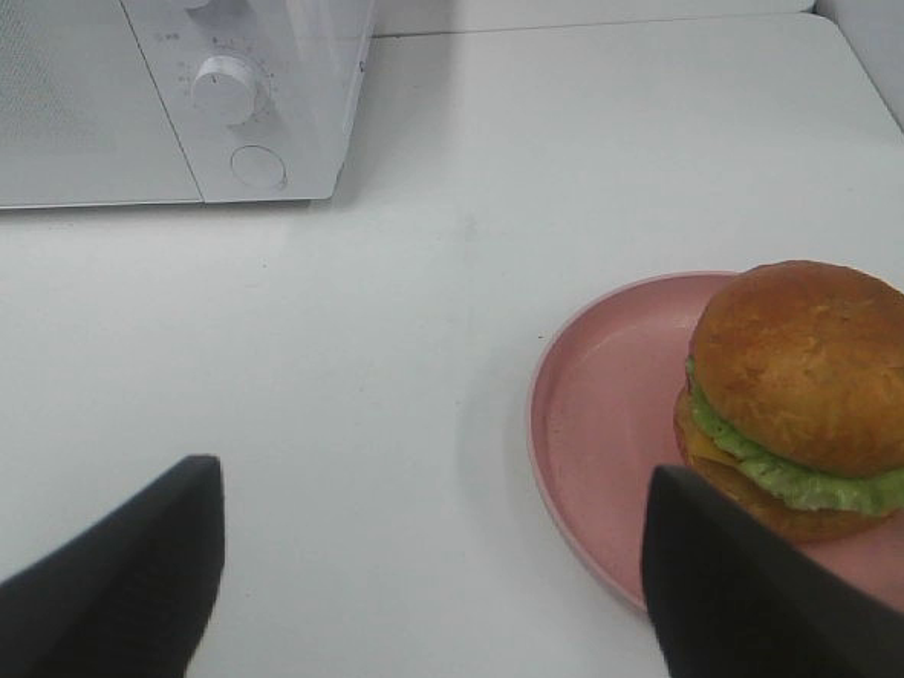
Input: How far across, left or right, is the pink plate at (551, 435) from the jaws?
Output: Right: 6.2 cm.
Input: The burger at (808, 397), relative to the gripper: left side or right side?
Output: Right.
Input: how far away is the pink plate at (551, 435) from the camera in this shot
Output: Roughly 39.3 cm.
